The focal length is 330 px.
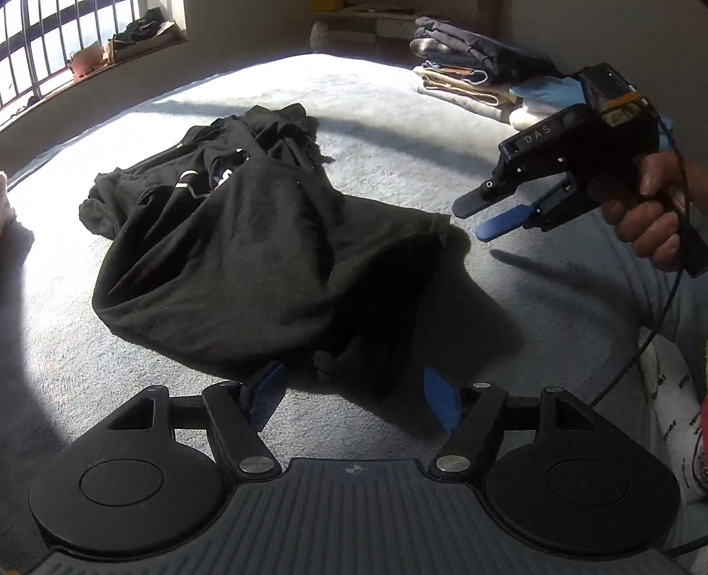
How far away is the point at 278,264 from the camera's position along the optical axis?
26.3 cm

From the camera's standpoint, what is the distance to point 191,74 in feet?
4.028

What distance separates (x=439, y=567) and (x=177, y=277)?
27.7cm

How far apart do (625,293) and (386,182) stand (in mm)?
298

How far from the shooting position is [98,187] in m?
0.303

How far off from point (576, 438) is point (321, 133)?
1.581 feet

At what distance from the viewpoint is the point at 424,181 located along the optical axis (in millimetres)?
366

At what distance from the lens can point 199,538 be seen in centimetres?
3.9

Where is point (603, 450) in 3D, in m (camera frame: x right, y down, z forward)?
(0.058, 0.037, 0.055)

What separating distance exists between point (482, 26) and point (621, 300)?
169.9cm

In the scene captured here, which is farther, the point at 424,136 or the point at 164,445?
the point at 424,136

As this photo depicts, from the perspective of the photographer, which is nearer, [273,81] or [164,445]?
[164,445]

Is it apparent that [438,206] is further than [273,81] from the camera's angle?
No

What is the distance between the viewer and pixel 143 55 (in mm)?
1024

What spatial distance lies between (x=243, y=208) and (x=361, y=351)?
0.564 feet

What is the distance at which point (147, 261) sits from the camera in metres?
0.246

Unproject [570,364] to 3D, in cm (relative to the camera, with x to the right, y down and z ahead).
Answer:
(16.8, 5.8, 21.7)

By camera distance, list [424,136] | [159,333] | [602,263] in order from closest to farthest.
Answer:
1. [159,333]
2. [602,263]
3. [424,136]

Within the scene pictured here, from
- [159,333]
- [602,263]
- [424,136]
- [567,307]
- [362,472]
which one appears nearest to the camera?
[362,472]

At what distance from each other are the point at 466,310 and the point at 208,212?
246mm

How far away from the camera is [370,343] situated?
0.727 feet

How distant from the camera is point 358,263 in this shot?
0.252 metres

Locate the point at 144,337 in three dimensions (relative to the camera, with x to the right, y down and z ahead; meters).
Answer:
(-0.157, 0.035, 0.210)
